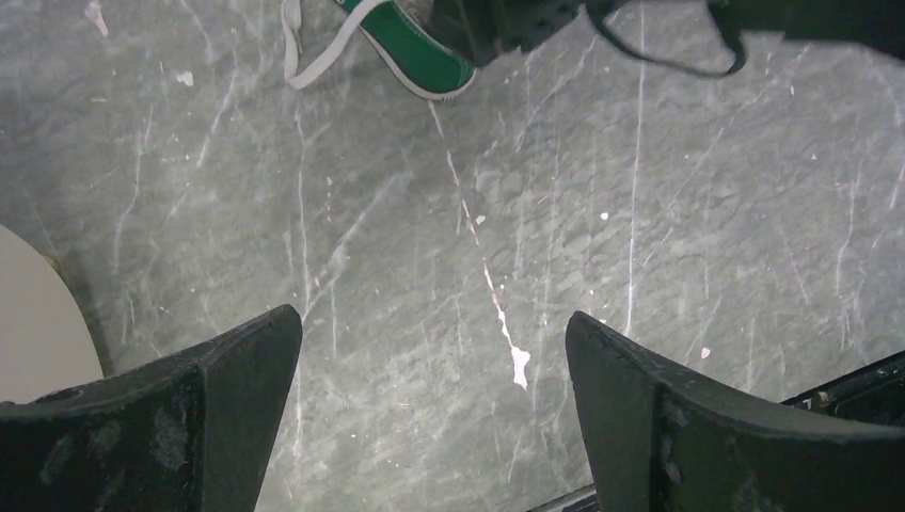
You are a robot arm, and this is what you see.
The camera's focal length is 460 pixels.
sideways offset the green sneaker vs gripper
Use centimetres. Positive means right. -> -1.4
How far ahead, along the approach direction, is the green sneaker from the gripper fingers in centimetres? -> 24.9
